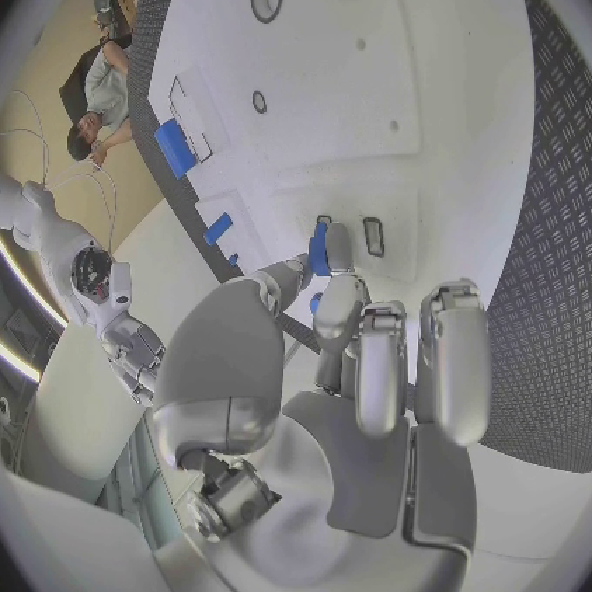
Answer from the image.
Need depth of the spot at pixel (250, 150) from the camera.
Depth: 5.3 inches.
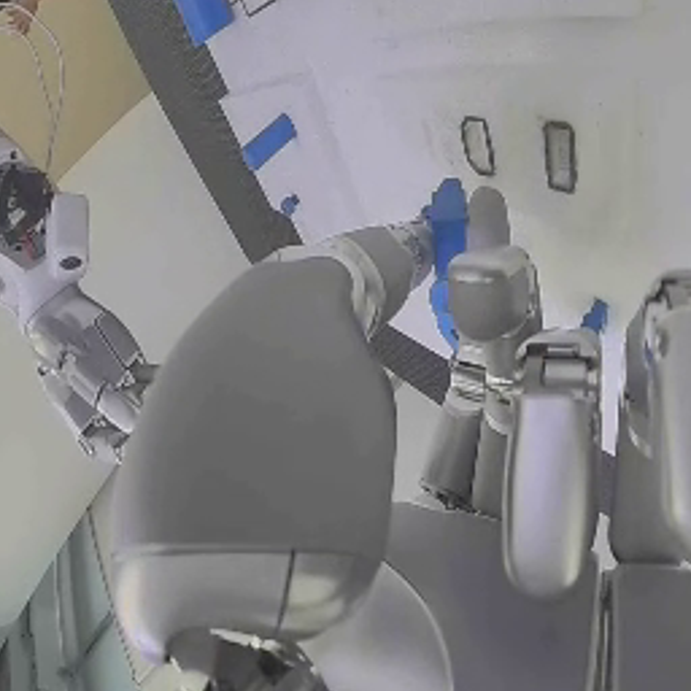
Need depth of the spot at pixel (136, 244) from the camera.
Depth: 50.9 inches.
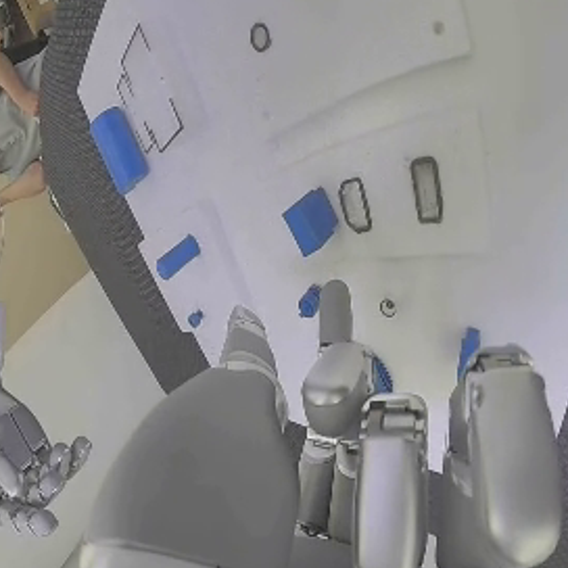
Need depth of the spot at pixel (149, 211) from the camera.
Depth: 11.3 inches.
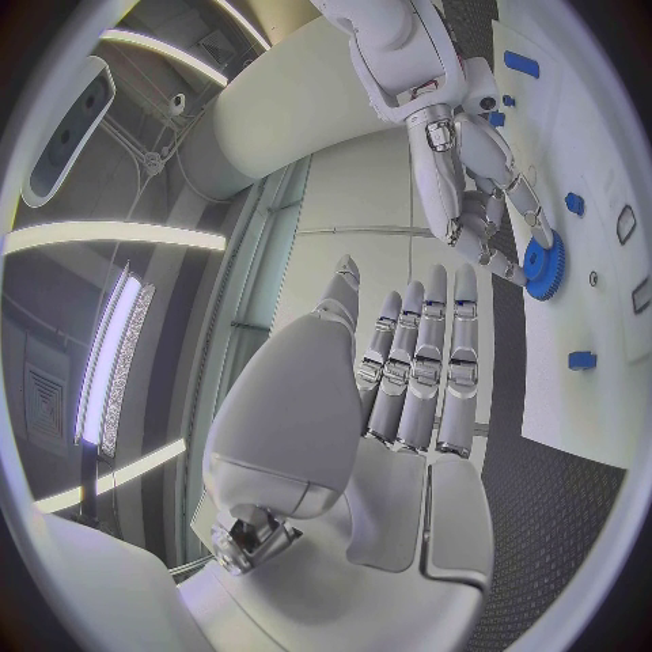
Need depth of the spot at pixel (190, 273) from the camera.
Depth: 57.9 inches.
